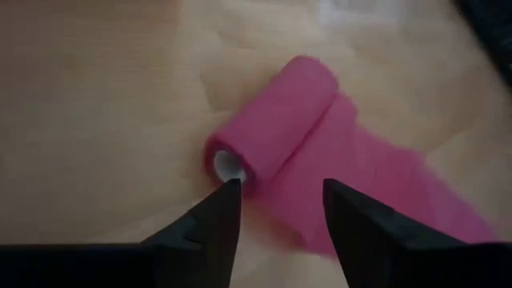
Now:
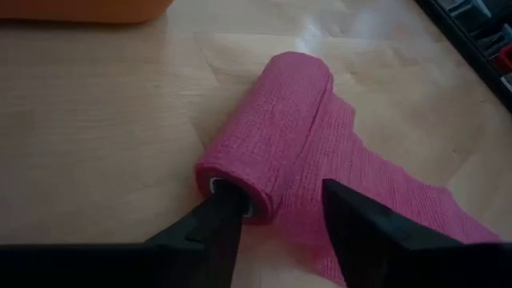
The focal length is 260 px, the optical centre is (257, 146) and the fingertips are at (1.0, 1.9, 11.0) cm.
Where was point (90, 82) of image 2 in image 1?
[118, 35]
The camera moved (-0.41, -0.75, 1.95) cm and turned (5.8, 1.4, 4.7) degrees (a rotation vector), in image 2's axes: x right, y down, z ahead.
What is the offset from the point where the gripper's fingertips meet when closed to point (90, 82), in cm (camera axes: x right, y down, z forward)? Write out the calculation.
Match in image 1: (118, 35)
Lens distortion: small
Without the rotation = (118, 35) rotated by (-5.8, -1.4, -4.7) degrees = (107, 75)
Parallax in x = 107 - 90 = 17 px
Pixels from centre = 107 - 257 = -150 px
Depth = (focal length * move right - pixels from centre * move ahead) / parallax = (260 * (-0.41) - (-150) * 1.95) / 17 = (-106.6 - (-292.5)) / 17 = 185.9 / 17 = 10.9 cm
Right of the camera = (x - centre x) * depth / focal length = (90 - 257) * 10.9 / 260 = -7.0 cm
Down from the camera = (y - centre y) * depth / focal length = (82 - 146) * 10.9 / 260 = -2.7 cm
From the fingertips = (right, down, depth) - fingertips = (-7.0, -2.7, 10.9) - (1.0, 1.9, 11.0) = (-8.0, -4.6, -0.1) cm
Between the fingers? no
